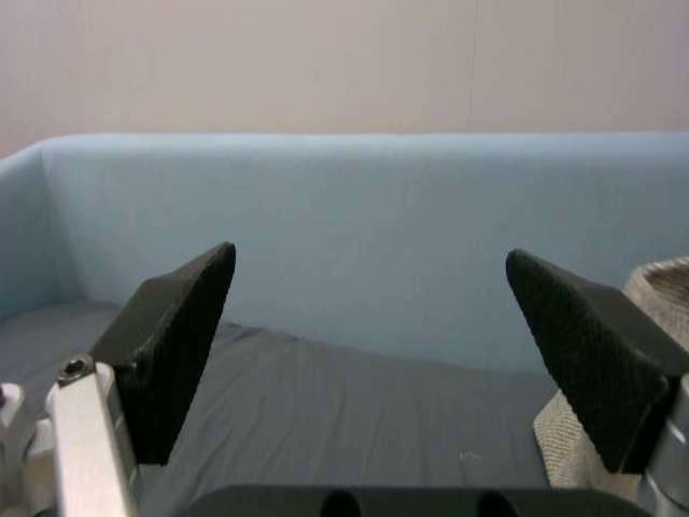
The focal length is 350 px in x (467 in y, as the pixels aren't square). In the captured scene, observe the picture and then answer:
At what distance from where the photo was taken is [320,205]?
0.819m

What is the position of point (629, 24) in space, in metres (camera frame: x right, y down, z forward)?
(0.595, -0.369, 0.724)

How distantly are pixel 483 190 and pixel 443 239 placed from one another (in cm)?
11.2

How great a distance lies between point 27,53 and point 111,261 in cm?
61.9

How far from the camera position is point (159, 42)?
1004 millimetres

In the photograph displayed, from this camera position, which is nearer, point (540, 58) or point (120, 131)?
point (540, 58)

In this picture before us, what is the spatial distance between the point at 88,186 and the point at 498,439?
1134mm

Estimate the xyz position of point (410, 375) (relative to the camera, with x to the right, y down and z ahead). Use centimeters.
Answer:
(13.1, 16.5, 67.4)

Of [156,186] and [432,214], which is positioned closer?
[432,214]

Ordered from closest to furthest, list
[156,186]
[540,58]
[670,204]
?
[670,204] < [540,58] < [156,186]

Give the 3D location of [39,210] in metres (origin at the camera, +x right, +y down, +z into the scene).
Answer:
(-0.867, -0.108, 0.991)

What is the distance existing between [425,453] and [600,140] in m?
0.575

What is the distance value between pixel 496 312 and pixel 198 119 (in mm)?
889

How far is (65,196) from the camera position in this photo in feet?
3.346

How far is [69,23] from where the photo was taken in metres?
1.065

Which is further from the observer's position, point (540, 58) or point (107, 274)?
point (107, 274)

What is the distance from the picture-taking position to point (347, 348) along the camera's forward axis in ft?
2.555

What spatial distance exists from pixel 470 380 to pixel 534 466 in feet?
0.626

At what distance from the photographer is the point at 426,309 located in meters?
0.783

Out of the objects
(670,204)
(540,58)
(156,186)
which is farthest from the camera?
(156,186)

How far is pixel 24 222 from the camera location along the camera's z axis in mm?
959

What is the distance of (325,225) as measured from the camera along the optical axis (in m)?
0.822

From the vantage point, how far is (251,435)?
535mm
